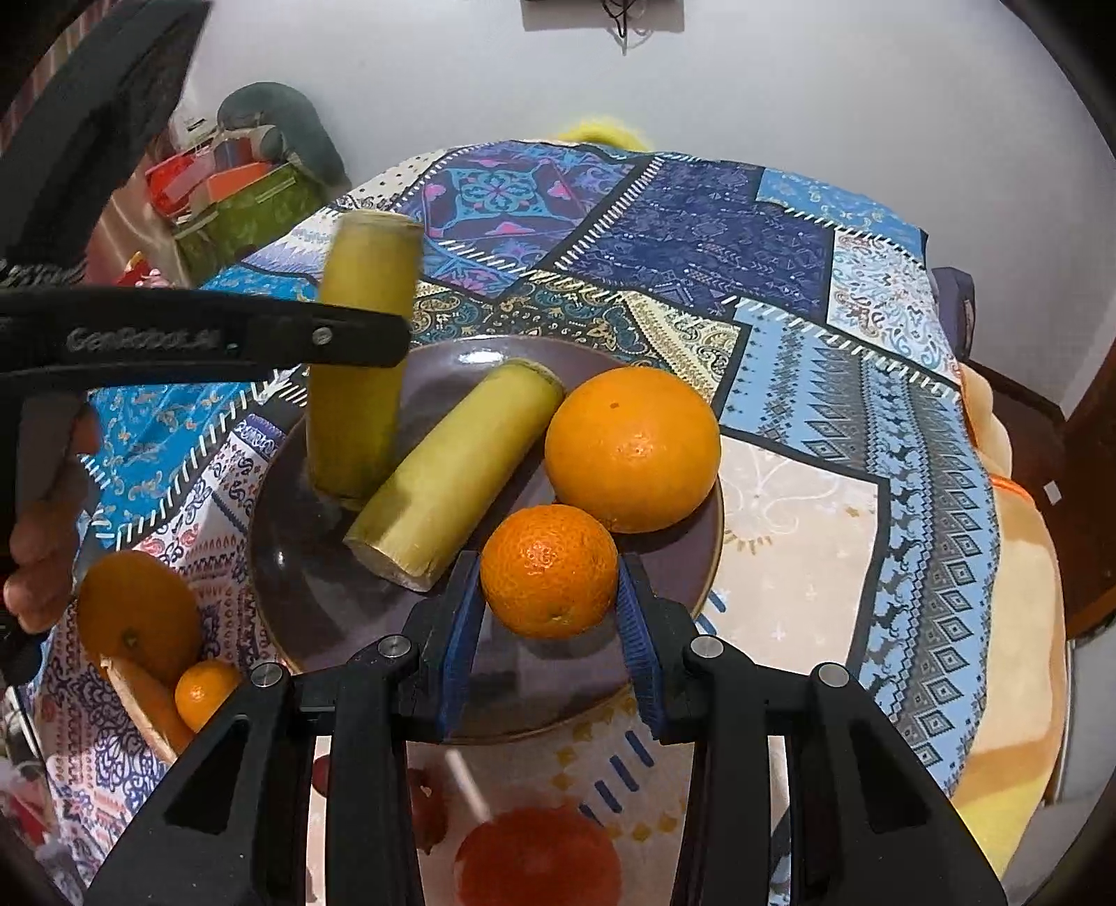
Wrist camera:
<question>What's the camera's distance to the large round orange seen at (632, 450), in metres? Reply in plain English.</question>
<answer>Along the camera's viewing axis, the large round orange seen at (632, 450) is 0.134 metres out.</answer>
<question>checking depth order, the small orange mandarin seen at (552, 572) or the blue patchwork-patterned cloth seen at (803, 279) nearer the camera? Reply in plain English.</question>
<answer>Of the two, the small orange mandarin seen at (552, 572) and the blue patchwork-patterned cloth seen at (803, 279), the one nearest the camera is the small orange mandarin.</answer>
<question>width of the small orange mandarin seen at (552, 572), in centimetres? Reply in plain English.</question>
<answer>The small orange mandarin seen at (552, 572) is approximately 3.6 centimetres in width.</answer>
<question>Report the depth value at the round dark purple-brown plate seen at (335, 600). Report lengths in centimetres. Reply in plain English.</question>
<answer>Seen from the camera, the round dark purple-brown plate seen at (335, 600) lies at a depth of 14.6 centimetres.</answer>
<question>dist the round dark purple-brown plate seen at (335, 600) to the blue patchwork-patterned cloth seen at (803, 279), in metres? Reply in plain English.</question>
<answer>The real-world distance between the round dark purple-brown plate seen at (335, 600) and the blue patchwork-patterned cloth seen at (803, 279) is approximately 0.363 metres.</answer>
